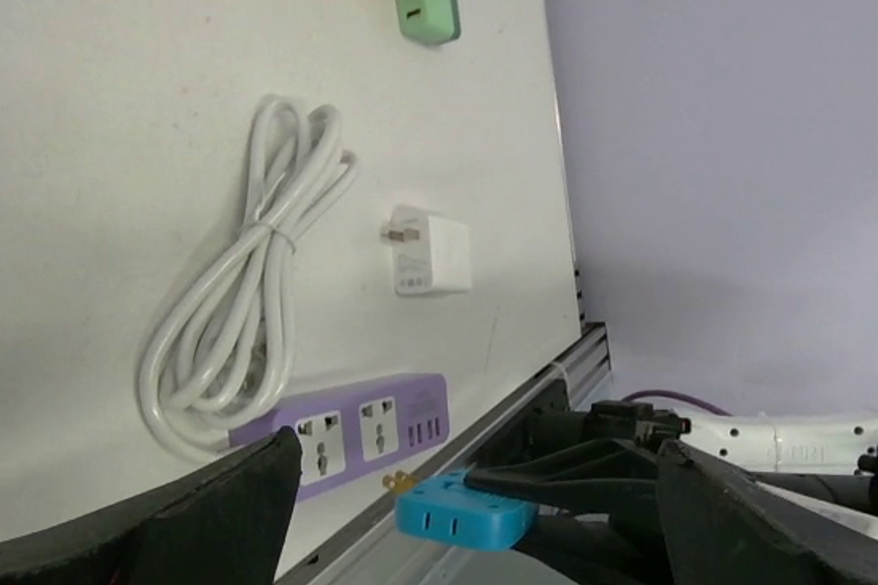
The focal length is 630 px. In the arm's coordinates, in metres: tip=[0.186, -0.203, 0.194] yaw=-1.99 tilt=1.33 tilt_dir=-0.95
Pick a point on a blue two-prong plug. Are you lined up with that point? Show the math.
Blue two-prong plug: pixel (442, 509)
Going straight down, the gripper lands at: (37, 443)
Offset right in the image: about 0.097 m
Offset up in the image: about -0.026 m
Image right, in the arm's axes = (cos(yaw), sin(yaw)) = (cos(-1.99), sin(-1.99)) = (-0.407, -0.913)
Image up, in the arm's axes = (-sin(yaw), cos(yaw)) = (0.913, -0.407)
Move = offset right * image right + offset up * image up = 0.097 * (-0.407, -0.913) + (-0.026) * (0.913, -0.407) = (-0.063, -0.078) m
Goal = tip + move = (0.186, -0.203) + (-0.063, -0.078) = (0.123, -0.281) m
Distance to move = sqrt((-0.063)^2 + (-0.078)^2) = 0.100 m
Lined up (within 0.02 m)? 0.100 >= 0.02, so no
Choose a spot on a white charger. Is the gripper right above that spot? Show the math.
White charger: pixel (431, 244)
Going straight down, the gripper lands at: (37, 443)
Offset right in the image: about 0.211 m
Offset up in the image: about 0.135 m
Image right, in the arm's axes = (cos(yaw), sin(yaw)) = (cos(-1.99), sin(-1.99)) = (-0.407, -0.913)
Image up, in the arm's axes = (-sin(yaw), cos(yaw)) = (0.913, -0.407)
Move = offset right * image right + offset up * image up = 0.211 * (-0.407, -0.913) + 0.135 * (0.913, -0.407) = (0.037, -0.248) m
Goal = tip + move = (0.186, -0.203) + (0.037, -0.248) = (0.223, -0.451) m
Distance to move = sqrt(0.037^2 + (-0.248)^2) = 0.251 m
Lined up (within 0.02 m)? 0.251 >= 0.02, so no
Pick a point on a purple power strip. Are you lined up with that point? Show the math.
Purple power strip: pixel (356, 429)
Going straight down, the gripper lands at: (37, 443)
Offset right in the image: about 0.147 m
Offset up in the image: about 0.010 m
Image right, in the arm's axes = (cos(yaw), sin(yaw)) = (cos(-1.99), sin(-1.99)) = (-0.407, -0.913)
Image up, in the arm's axes = (-sin(yaw), cos(yaw)) = (0.913, -0.407)
Move = offset right * image right + offset up * image up = 0.147 * (-0.407, -0.913) + 0.010 * (0.913, -0.407) = (-0.051, -0.138) m
Goal = tip + move = (0.186, -0.203) + (-0.051, -0.138) = (0.135, -0.341) m
Distance to move = sqrt((-0.051)^2 + (-0.138)^2) = 0.147 m
Lined up (within 0.02 m)? 0.147 >= 0.02, so no
